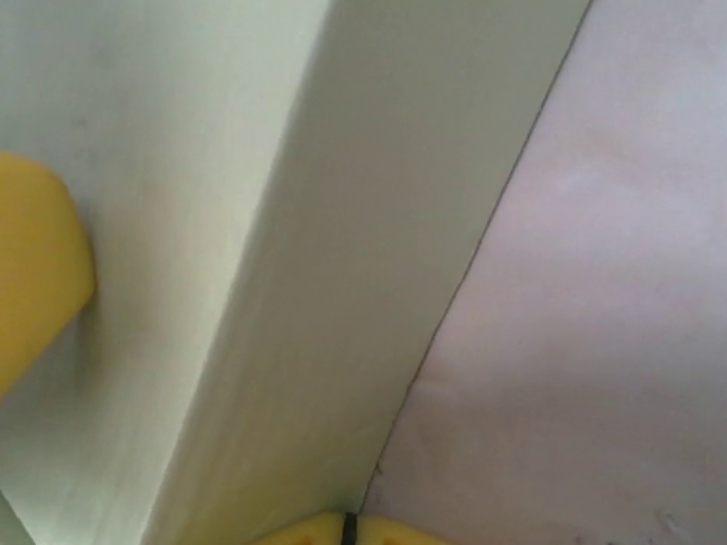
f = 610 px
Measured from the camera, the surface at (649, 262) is 7.2 centimeters away.
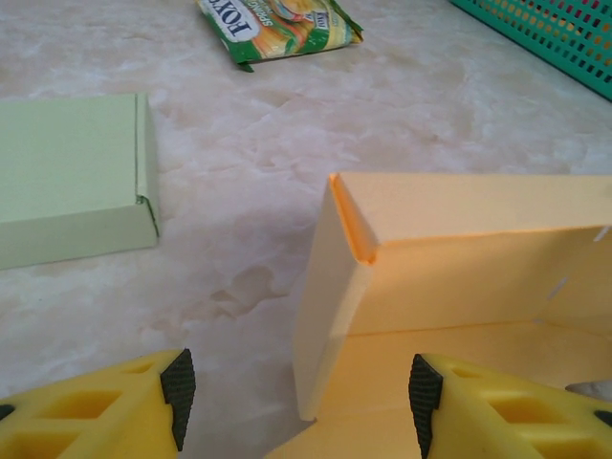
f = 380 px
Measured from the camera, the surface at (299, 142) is 31.2 centimeters away.
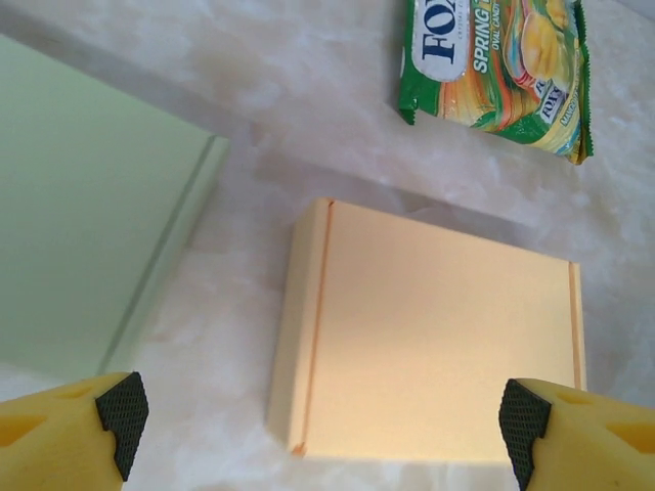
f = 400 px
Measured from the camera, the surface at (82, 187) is 14.2 centimeters away.
